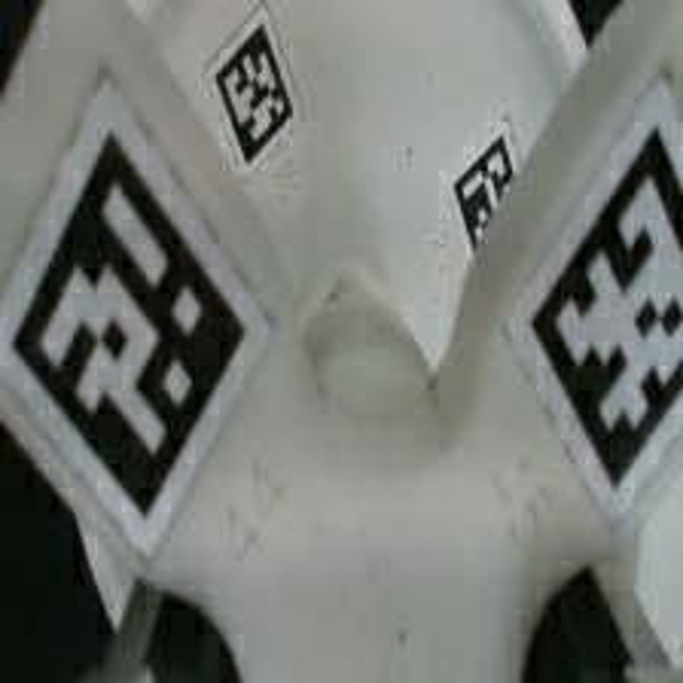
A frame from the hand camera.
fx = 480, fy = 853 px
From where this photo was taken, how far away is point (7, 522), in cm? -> 18.6
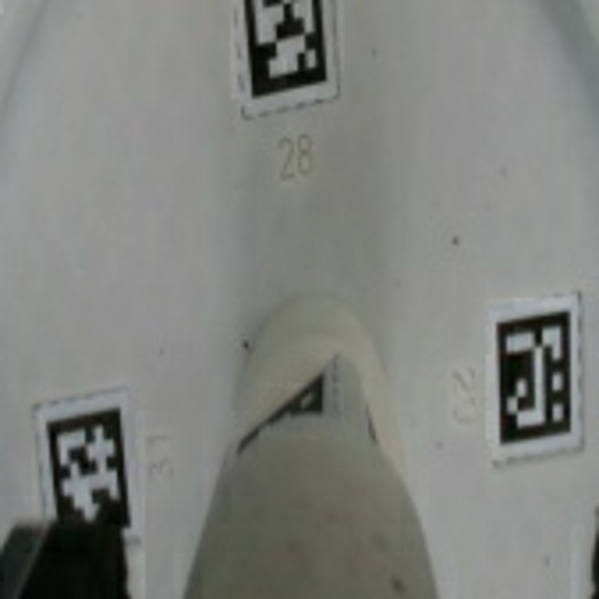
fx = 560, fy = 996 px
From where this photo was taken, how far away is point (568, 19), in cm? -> 14.1
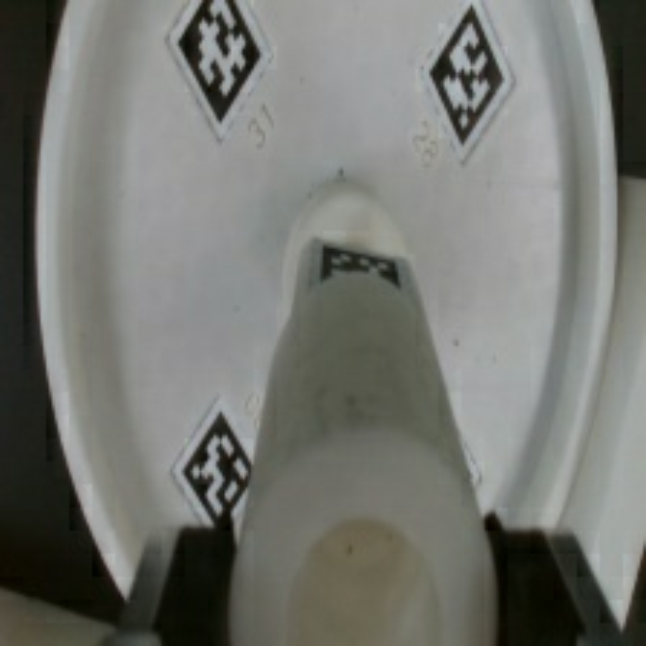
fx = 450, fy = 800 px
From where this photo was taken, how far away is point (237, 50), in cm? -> 15.6
